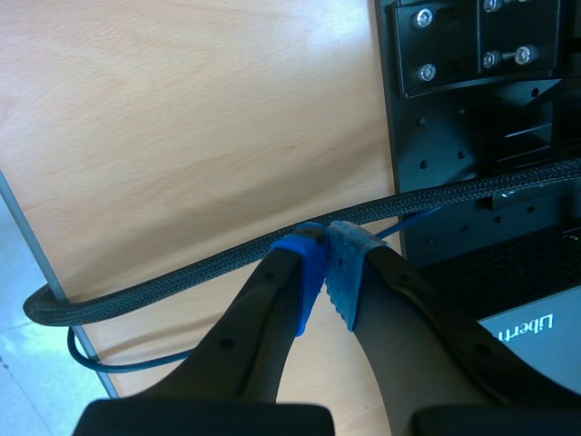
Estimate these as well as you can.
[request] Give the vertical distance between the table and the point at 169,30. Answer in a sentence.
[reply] Relative to the table, the height of the point at 169,30 is 0.0 in.
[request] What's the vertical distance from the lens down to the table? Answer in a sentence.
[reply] The camera is 9.1 in above the table.
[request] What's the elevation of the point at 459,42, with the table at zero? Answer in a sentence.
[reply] Relative to the table, the height of the point at 459,42 is 0.7 in.
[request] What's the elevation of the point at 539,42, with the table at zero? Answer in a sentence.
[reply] The point at 539,42 is 2.3 in above the table.
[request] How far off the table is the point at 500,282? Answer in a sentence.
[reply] Relative to the table, the height of the point at 500,282 is 2.0 in.
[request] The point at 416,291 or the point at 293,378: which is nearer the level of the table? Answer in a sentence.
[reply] The one that's lower is the point at 293,378.
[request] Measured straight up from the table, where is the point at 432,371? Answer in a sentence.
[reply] Measured up from the table, the point at 432,371 is at 7.2 in.
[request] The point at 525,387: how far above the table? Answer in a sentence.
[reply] Measured up from the table, the point at 525,387 is at 7.7 in.
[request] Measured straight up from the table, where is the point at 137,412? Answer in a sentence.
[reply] Relative to the table, the height of the point at 137,412 is 7.6 in.
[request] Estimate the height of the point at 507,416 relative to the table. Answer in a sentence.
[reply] The point at 507,416 is 8.0 in above the table.
